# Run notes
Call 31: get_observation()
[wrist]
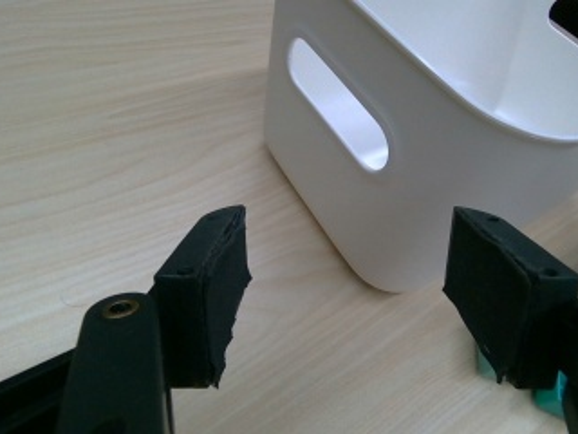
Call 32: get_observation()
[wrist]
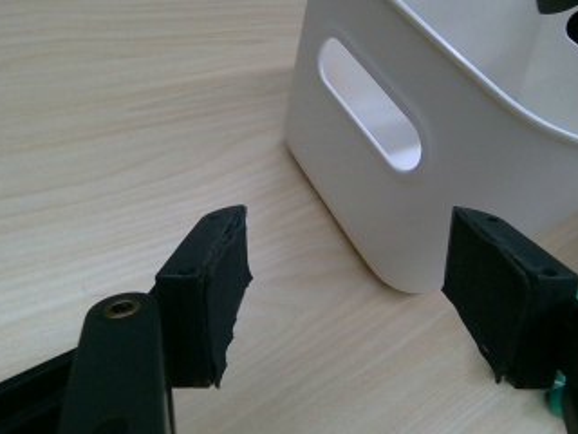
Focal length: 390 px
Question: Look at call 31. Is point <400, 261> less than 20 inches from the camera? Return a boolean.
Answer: True

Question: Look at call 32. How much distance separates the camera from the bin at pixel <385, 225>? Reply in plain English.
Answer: Around 8.2 inches.

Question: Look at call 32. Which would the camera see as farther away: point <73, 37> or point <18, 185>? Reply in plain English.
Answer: Point <73, 37> lies farther out.

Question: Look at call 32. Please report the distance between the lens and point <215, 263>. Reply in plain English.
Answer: Estimated at 3.0 inches.

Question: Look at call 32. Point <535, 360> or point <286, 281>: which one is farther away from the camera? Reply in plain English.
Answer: The farther one is point <286, 281>.

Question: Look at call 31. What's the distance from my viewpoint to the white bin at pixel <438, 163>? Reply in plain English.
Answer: That's 5.8 inches.

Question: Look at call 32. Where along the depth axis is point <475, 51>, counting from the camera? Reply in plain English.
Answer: Point <475, 51> sits about 13.8 inches away.

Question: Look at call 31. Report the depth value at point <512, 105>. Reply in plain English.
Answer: About 14.0 inches from the camera.

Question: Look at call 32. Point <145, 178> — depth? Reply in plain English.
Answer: Somewhere near 10.3 inches.

